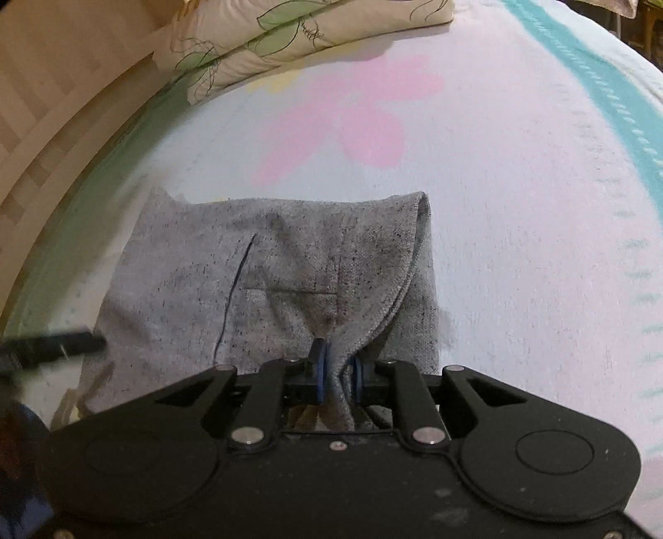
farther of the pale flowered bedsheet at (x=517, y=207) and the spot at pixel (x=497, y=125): the spot at pixel (x=497, y=125)
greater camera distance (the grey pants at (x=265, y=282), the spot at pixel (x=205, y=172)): the spot at pixel (x=205, y=172)
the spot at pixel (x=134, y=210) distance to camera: 14.3 in
